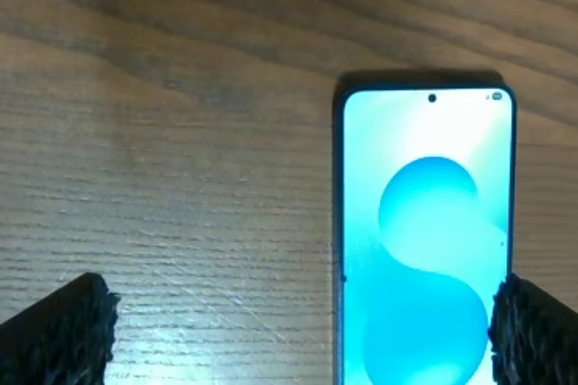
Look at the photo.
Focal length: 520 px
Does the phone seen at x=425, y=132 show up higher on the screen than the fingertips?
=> Yes
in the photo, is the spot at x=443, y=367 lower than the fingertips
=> Yes
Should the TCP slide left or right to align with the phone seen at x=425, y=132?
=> Right
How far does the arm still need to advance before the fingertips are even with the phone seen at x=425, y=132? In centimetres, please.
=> 10.7 cm
